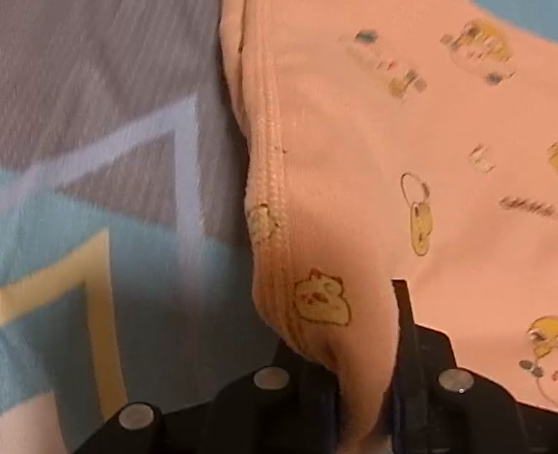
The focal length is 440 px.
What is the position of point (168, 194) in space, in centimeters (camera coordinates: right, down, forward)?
(-4.0, -1.1, 15.4)

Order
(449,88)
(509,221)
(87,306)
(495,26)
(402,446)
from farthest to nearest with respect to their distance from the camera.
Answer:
(495,26) > (449,88) > (509,221) > (87,306) > (402,446)

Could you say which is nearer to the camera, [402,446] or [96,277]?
[402,446]

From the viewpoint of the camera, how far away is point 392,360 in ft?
0.270

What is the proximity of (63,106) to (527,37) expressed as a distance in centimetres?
26.5

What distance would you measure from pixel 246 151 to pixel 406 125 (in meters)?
0.065

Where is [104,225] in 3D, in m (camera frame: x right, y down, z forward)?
(-0.060, 0.001, 0.144)

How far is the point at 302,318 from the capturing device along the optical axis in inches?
3.40

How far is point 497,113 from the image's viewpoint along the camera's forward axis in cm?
19.5

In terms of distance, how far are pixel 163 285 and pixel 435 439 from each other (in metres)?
0.101

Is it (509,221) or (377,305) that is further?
(509,221)

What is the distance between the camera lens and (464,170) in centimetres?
17.4

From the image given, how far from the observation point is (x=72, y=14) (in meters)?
0.169

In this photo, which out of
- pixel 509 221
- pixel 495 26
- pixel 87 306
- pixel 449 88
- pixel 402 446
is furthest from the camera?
pixel 495 26

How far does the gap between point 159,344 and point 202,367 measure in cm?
1.5

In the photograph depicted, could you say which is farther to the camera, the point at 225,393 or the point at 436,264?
the point at 436,264

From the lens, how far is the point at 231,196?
0.523 ft

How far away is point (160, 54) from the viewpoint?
6.80 inches

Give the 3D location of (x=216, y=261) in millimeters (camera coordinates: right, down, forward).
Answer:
(-22, 12, 150)

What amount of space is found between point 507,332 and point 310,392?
0.102m

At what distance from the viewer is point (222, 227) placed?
0.154 metres

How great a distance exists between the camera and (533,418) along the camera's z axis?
0.215 feet

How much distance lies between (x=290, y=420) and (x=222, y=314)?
0.234 ft
